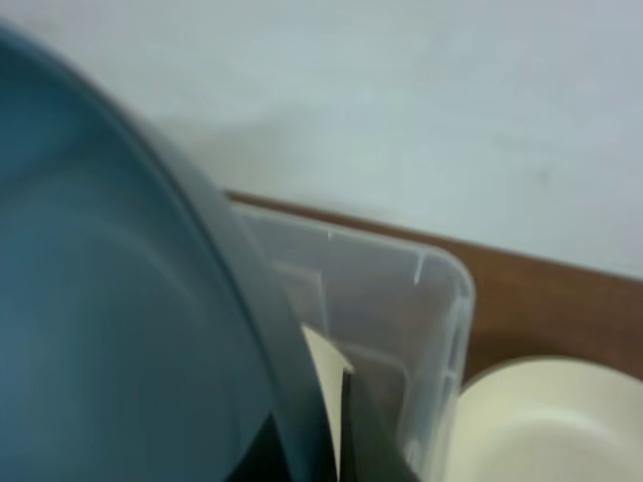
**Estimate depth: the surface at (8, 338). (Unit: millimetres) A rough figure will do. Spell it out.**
one hundred thirty-three millimetres

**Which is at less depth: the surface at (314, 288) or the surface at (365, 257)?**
the surface at (365, 257)

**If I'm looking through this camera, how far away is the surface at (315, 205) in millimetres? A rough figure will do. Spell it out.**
four hundred seventy-three millimetres

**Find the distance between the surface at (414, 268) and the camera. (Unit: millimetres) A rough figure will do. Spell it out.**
two hundred seventy-six millimetres

